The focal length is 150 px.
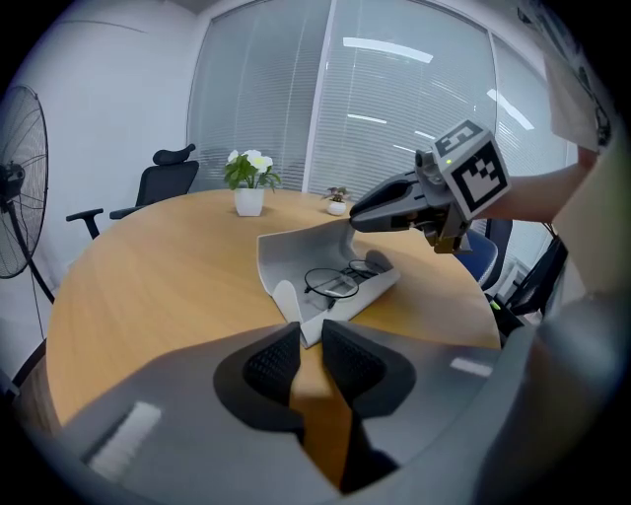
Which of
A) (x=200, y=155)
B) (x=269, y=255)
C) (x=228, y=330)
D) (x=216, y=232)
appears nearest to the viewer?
(x=228, y=330)

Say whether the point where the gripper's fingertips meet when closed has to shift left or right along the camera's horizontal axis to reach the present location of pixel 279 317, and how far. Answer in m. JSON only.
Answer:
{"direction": "left", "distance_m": 0.039}

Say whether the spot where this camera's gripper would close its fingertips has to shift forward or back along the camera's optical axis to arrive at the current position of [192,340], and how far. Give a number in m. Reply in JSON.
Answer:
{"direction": "back", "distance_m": 0.021}

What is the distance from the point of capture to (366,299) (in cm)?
14.7

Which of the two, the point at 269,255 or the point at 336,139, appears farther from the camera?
the point at 336,139

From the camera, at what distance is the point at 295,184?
0.88 m

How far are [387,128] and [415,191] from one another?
803 mm

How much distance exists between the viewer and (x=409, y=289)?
0.616 ft

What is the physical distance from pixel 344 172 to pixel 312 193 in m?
0.23

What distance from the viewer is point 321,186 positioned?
0.85m

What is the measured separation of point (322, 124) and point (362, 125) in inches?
8.50

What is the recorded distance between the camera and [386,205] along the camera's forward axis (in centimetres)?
17.0

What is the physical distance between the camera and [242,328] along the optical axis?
11.0 centimetres

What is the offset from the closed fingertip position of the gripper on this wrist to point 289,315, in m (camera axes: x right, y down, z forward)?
(-0.029, 0.003, 0.014)

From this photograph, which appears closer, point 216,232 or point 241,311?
point 241,311

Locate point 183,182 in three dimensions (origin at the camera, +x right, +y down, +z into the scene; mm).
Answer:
(-792, -417, 694)

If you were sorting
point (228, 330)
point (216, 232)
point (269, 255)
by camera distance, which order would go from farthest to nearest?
point (216, 232) > point (269, 255) > point (228, 330)

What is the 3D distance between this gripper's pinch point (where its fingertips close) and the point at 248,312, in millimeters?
69

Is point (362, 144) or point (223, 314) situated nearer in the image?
point (223, 314)

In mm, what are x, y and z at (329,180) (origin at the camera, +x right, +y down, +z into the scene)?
(98, -411, 822)

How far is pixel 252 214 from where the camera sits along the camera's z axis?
1.139 ft

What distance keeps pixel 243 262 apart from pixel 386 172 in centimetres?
87.2

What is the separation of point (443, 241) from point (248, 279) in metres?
0.23

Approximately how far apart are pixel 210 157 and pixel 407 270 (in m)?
1.37

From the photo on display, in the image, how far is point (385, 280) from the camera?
17.5 cm

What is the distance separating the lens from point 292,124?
0.71 m

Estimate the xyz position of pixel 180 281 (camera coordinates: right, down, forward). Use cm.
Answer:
(-15.3, 3.6, 13.7)
